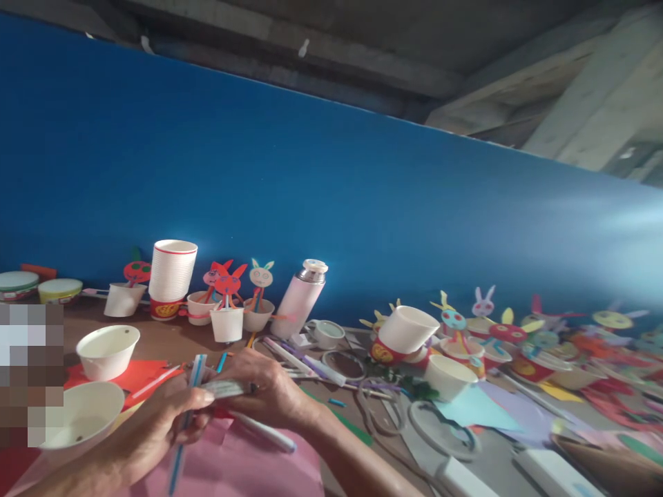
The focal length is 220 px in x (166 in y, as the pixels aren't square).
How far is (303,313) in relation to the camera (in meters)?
0.445

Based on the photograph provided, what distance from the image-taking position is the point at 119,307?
1.042 feet

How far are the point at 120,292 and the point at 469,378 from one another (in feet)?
2.169

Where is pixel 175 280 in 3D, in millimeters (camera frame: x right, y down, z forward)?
(-286, 80, 342)

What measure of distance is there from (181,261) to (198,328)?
20.1 cm

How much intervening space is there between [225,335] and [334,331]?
0.796ft

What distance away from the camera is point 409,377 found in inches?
19.07

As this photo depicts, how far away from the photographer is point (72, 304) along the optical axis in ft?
1.004

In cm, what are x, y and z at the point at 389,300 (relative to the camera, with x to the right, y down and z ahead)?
(13.4, 17.2, 60.1)

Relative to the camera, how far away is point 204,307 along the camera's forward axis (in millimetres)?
390

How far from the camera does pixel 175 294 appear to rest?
0.358 metres

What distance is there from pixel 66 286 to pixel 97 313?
9.6 cm

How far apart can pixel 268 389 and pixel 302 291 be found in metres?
0.221

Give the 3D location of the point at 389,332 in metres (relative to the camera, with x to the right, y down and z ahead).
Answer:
(0.107, 0.224, 0.480)

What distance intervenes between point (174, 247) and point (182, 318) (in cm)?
22.1

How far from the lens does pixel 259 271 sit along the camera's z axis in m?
0.441

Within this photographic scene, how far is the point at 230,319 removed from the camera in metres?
0.383

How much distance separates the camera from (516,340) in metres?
0.595
